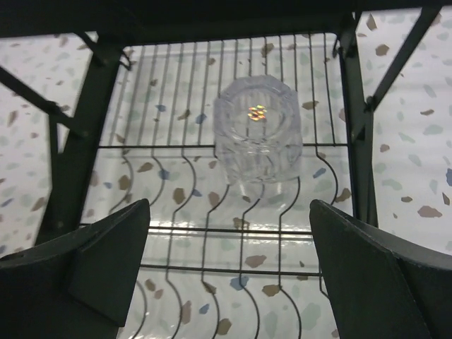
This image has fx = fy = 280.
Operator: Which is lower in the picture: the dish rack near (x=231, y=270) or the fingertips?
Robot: the dish rack near (x=231, y=270)
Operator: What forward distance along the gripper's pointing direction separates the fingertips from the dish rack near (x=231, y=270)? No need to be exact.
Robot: 0.02 meters
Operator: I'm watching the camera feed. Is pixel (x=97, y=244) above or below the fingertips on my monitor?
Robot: below
